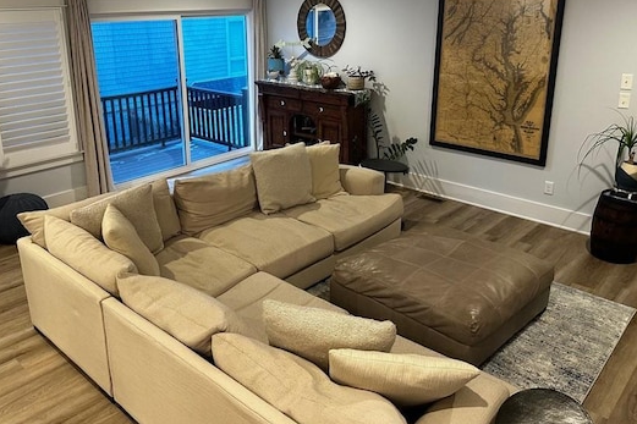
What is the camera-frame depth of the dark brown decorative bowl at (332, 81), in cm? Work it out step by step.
Edge pixels: (320, 80), (342, 80)
True size across the view ≈ 23.5 cm
Size in the image = 342 - 320 = 22 px
Focal length ≈ 530 px
Distance from the camera = focal length × true size / size in the image = 530 × 23.5 / 22 = 566.1 cm
